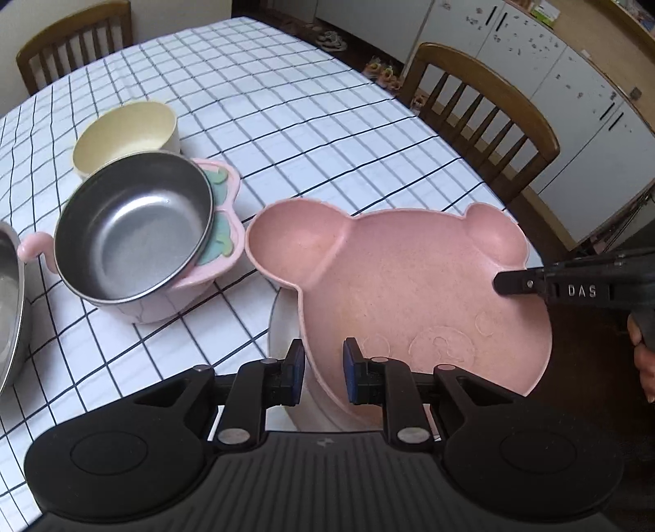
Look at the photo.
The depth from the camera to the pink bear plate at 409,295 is twenty-one centimetres.
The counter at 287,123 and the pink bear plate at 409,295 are twenty-six centimetres apart.
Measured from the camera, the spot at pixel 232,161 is thirty centimetres away.
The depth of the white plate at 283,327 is twenty centimetres.
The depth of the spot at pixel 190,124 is thirty-one centimetres.
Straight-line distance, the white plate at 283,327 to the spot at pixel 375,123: thirty-two centimetres.
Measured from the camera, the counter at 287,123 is thirty-four centimetres away.
